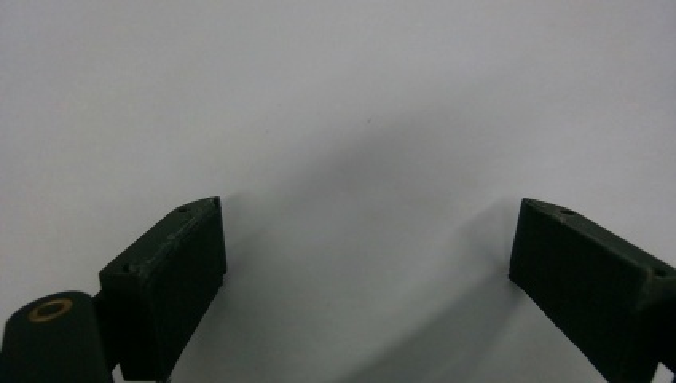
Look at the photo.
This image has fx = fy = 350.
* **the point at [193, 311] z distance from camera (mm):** 74
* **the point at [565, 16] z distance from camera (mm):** 133
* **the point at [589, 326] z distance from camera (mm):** 67
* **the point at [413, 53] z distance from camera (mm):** 129
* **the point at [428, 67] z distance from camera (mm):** 127
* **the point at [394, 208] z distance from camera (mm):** 110
